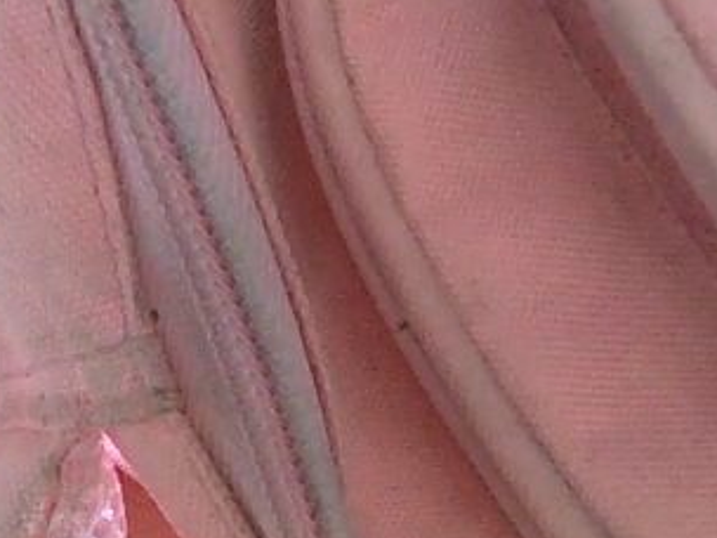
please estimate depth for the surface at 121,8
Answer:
91 millimeters from the camera.
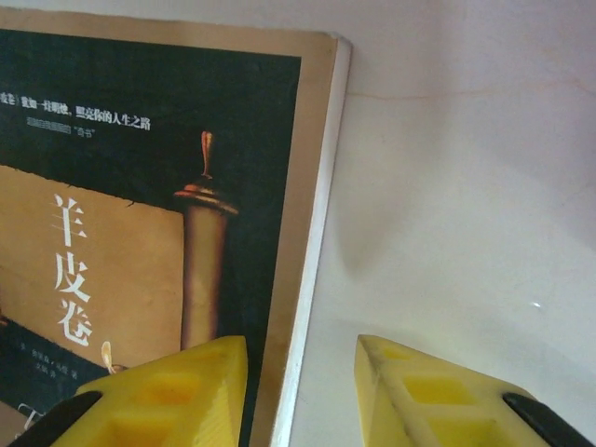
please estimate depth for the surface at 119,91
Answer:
89 millimeters from the camera.
